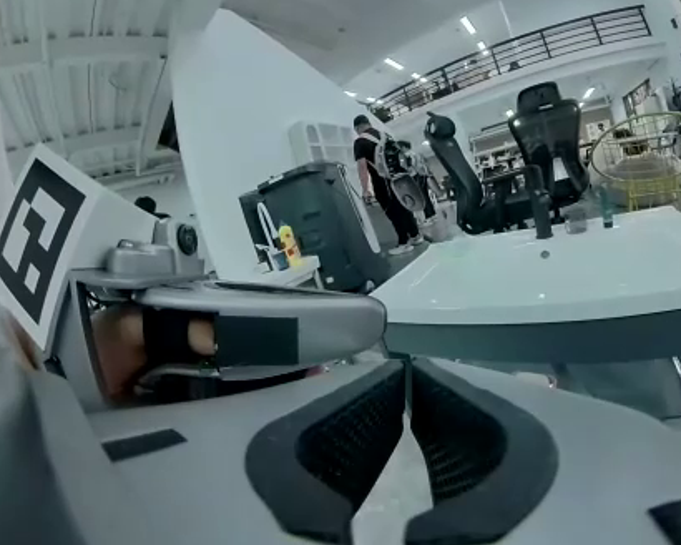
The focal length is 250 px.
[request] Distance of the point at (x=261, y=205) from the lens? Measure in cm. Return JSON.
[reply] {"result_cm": 118.7}
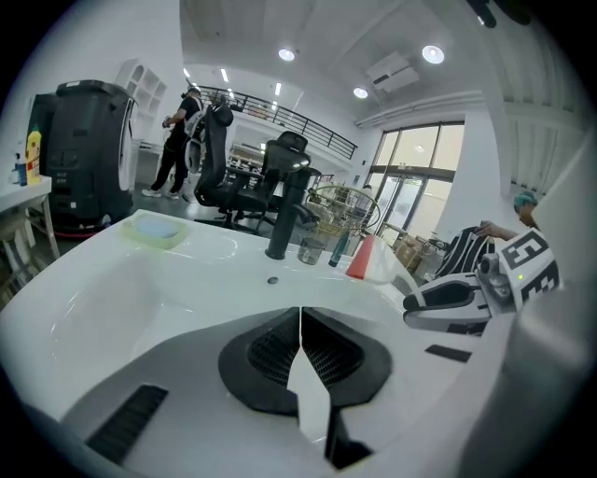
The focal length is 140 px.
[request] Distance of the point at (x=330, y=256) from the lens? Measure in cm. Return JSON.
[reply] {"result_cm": 40.2}
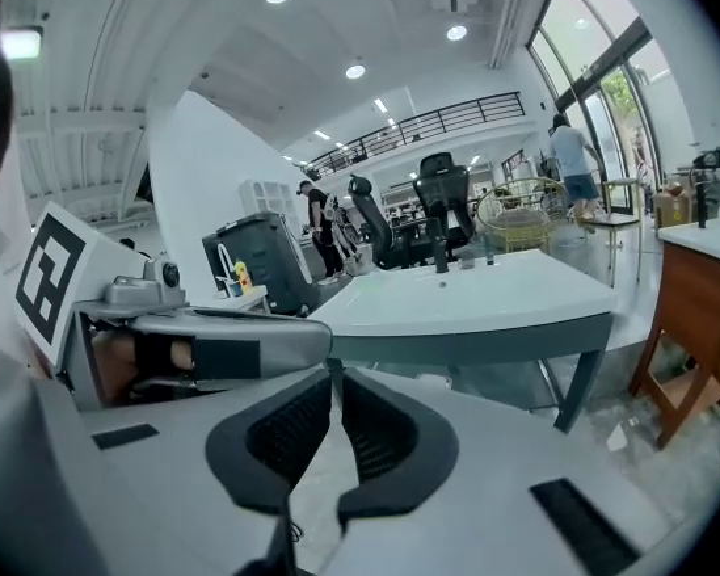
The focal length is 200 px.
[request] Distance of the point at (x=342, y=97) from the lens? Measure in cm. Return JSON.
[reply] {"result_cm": 410.7}
